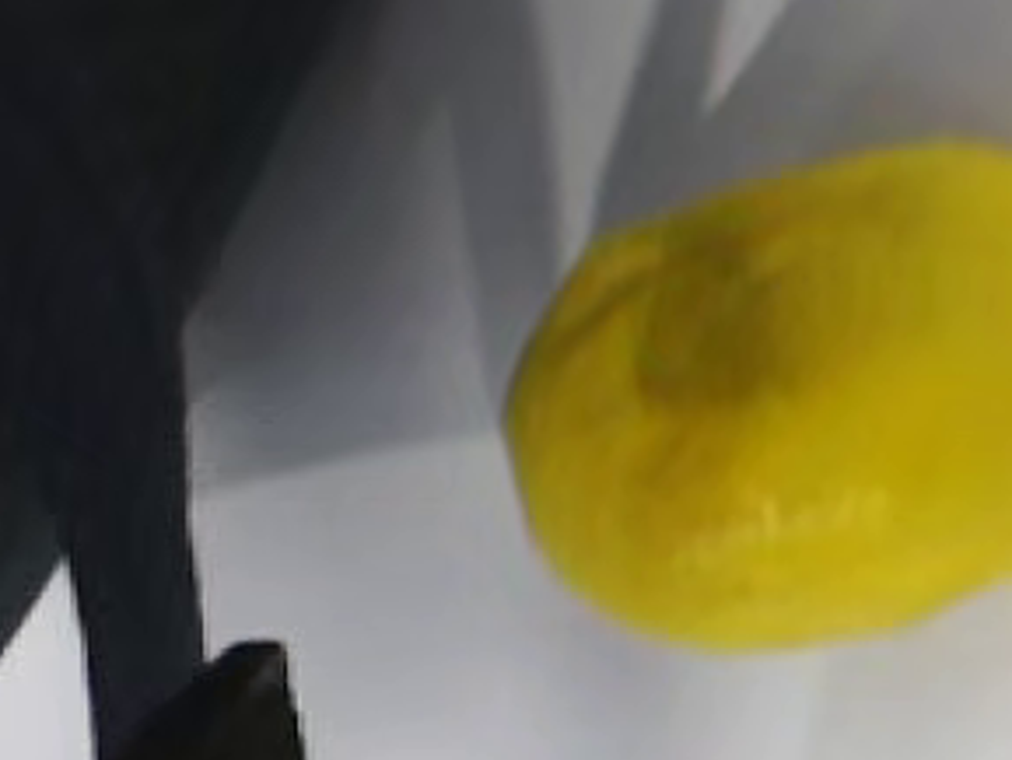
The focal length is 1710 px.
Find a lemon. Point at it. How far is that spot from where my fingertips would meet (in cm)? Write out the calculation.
Where the fingertips would meet: pixel (659, 755), depth ≈ 12.1 cm
Lemon: pixel (835, 397), depth ≈ 15.7 cm
Ahead = object depth - fingertip depth = 15.7 - 12.1 = 3.6 cm
Right of the fingertips ≈ 1.6 cm
Down from the fingertips ≈ -2.5 cm
Distance = sqrt(ahead^2 + right^2 + down^2) = sqrt(3.6^2 + 1.6^2 + (-2.5)^2) = 4.7 cm
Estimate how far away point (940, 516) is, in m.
0.159
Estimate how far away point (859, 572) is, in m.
0.162
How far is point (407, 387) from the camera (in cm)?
24.1
